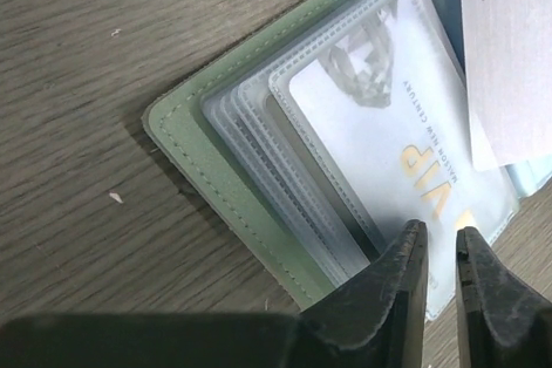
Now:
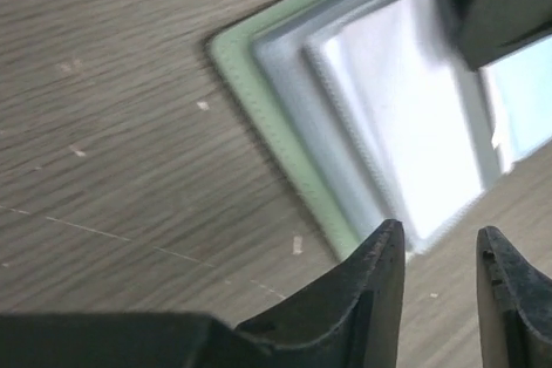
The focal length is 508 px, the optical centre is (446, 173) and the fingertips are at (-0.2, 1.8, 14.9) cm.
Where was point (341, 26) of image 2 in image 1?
[310, 58]
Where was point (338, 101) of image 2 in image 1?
[314, 147]
